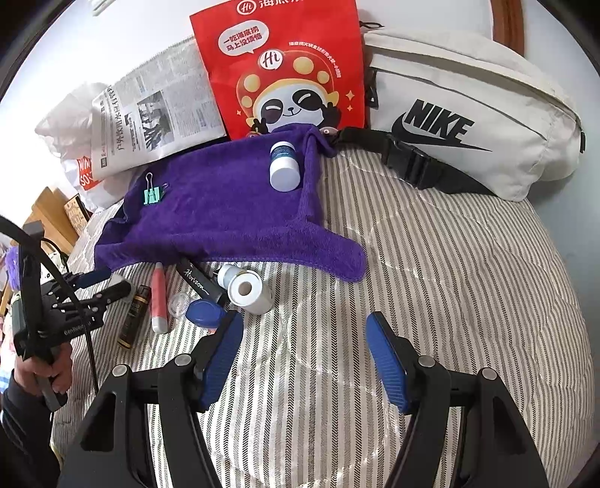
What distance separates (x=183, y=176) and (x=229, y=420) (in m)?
0.374

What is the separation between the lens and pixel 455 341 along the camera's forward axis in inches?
5.78

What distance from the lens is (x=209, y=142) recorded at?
34.0 centimetres

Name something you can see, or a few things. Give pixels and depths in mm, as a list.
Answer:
- striped bed cover [431, 270]: 187 mm

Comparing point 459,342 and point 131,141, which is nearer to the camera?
point 459,342

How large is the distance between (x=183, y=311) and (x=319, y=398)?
0.150 meters

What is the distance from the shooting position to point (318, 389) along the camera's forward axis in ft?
0.483

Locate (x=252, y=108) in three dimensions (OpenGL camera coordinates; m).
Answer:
(-0.078, 0.223, -0.294)

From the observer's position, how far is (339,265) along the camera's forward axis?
0.191 meters

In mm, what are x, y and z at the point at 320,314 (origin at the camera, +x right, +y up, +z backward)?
(13, -47, -182)

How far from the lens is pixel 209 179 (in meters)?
0.327

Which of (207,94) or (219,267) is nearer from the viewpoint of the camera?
(219,267)

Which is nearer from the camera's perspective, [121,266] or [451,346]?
[451,346]

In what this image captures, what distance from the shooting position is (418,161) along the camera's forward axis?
230mm

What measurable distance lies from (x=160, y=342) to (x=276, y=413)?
134 mm

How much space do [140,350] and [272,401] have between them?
15.2cm

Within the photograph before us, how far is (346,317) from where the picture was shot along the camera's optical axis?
0.177m

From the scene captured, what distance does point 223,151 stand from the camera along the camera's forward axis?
335 millimetres
